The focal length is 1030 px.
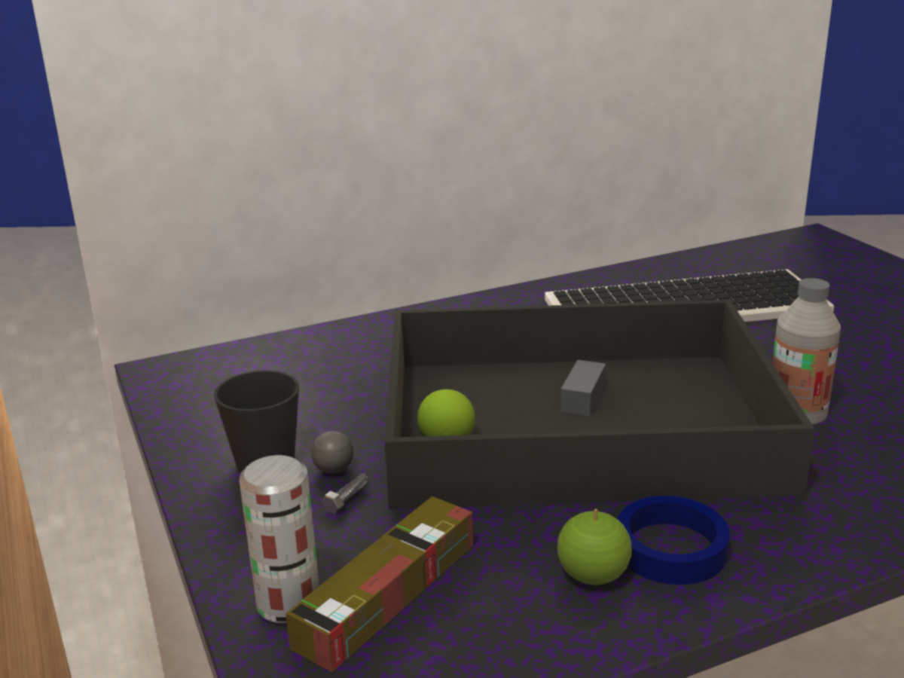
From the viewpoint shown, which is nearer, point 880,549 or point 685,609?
point 685,609

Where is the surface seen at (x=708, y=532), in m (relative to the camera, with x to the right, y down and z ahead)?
(0.231, 0.175, 0.927)

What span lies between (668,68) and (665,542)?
821mm

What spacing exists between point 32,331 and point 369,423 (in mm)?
2729

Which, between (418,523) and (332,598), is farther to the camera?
(418,523)

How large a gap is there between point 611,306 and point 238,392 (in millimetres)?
449

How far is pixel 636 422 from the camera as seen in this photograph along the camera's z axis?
111.4 centimetres

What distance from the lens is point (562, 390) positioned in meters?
1.13

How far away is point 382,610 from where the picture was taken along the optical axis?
32.69 inches

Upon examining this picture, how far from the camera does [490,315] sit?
4.004ft

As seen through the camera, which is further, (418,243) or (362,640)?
(418,243)

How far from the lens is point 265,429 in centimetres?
100.5

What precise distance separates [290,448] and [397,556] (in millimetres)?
227

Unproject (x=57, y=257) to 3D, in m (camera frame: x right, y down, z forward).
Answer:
(-1.591, -0.330, 4.151)

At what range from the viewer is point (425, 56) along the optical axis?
4.394 feet

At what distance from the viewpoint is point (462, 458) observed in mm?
963

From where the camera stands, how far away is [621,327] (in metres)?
1.23

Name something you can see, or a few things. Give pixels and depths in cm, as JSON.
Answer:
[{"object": "box", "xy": [378, 583], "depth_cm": 82.8}, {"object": "bolt", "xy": [343, 494], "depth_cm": 98.7}]
